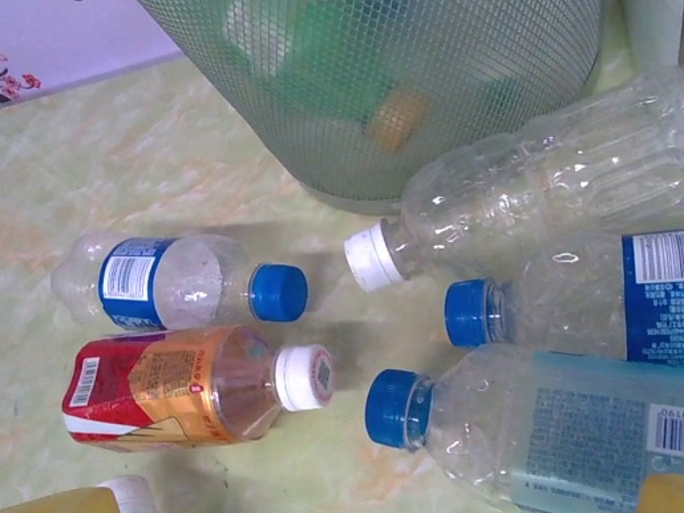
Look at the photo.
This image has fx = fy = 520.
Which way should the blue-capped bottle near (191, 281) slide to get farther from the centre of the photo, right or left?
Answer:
left
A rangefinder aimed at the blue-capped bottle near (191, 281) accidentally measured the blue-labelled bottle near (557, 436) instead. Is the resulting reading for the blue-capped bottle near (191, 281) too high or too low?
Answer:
too low
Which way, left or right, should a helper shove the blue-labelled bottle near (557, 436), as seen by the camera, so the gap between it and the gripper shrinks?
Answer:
left
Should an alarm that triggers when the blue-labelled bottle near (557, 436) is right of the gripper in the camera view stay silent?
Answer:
no
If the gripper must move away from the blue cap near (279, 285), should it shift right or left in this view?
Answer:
right
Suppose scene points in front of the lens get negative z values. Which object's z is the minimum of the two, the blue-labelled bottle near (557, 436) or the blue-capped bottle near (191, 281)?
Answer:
the blue-capped bottle
